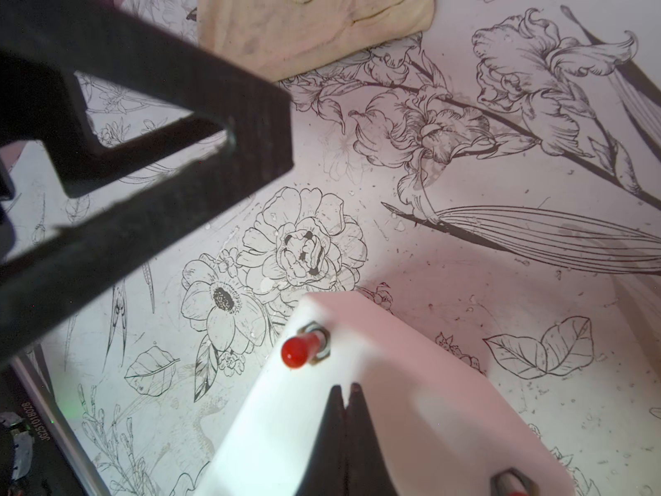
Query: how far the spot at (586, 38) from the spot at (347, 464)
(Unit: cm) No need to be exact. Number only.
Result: 30
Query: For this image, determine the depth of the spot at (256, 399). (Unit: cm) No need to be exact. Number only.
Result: 11
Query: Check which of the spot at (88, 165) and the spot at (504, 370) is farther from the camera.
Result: spot at (504, 370)
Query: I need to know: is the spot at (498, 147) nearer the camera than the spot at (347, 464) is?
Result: No.
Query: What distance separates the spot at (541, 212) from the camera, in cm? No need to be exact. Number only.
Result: 19
